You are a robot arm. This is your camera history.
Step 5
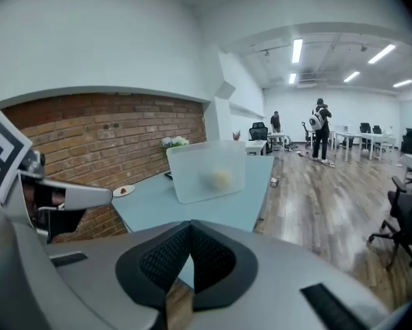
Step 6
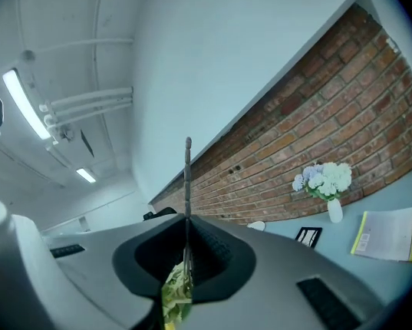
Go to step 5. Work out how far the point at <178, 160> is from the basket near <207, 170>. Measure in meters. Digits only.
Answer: 0.12
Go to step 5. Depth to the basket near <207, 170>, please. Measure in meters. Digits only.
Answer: 0.48
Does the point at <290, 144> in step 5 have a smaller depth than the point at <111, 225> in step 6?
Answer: No.
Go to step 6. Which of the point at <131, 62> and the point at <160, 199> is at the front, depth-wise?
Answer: point at <131, 62>
